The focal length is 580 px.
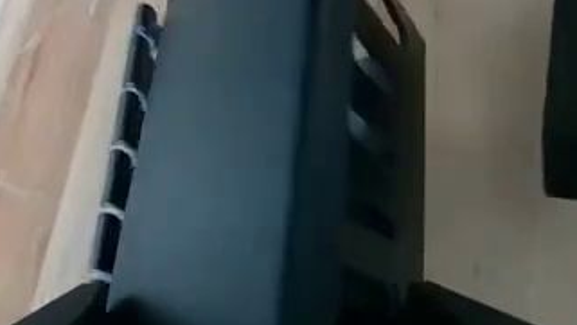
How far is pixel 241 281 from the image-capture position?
8.2cm

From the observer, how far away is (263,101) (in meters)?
0.09

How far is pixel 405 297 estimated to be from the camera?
11.0 cm

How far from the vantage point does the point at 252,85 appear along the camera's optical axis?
0.317 feet

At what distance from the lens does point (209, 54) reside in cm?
11.0

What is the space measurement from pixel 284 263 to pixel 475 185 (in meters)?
0.10

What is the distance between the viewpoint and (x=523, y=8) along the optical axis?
17.9cm

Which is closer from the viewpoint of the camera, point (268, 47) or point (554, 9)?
point (268, 47)

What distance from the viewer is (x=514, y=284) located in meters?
0.15

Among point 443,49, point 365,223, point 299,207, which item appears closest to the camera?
point 299,207

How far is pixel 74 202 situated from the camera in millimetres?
159

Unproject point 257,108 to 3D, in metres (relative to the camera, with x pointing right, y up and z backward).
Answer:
(-0.005, 0.008, -0.093)

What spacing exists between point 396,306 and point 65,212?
9.7 centimetres

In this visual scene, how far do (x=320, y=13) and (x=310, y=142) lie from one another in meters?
0.02

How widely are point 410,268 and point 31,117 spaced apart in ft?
0.39

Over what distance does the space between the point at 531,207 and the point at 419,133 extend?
0.148 ft

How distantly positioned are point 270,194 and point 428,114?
94 millimetres

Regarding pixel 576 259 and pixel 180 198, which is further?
pixel 576 259

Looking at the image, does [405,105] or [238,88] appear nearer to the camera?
[238,88]

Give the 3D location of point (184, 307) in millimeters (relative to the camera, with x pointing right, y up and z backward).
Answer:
(-16, -23, -88)

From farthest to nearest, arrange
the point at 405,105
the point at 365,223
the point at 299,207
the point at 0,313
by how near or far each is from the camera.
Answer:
the point at 0,313
the point at 405,105
the point at 365,223
the point at 299,207

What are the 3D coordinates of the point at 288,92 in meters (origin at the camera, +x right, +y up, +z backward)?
(0.000, 0.010, -0.089)

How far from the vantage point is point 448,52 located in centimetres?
17.4
